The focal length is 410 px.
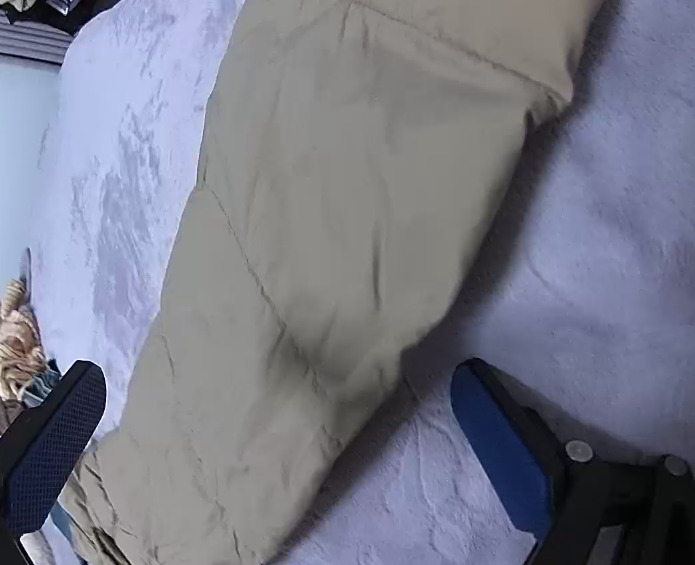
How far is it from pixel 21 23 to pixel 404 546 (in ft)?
5.940

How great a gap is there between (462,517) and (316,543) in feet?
0.281

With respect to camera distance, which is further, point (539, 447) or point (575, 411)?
point (575, 411)

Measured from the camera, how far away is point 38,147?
132.0 cm

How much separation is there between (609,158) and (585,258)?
0.027m

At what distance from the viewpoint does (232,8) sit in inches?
8.40

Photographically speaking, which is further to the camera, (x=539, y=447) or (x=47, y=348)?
(x=47, y=348)

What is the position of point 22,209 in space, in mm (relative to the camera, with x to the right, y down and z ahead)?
(-1424, -301, 1386)

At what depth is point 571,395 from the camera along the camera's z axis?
0.096 meters

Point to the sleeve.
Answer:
(387, 125)

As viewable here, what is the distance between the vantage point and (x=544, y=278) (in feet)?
0.339

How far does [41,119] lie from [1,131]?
193 mm

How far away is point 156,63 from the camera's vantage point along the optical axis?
289mm

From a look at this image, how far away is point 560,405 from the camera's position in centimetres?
9.8

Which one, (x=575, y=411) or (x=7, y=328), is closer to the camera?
(x=575, y=411)

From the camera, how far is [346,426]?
13.6cm

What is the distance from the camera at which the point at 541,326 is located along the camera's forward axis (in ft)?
0.335

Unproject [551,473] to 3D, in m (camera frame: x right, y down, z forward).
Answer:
(0.040, 0.036, 0.065)
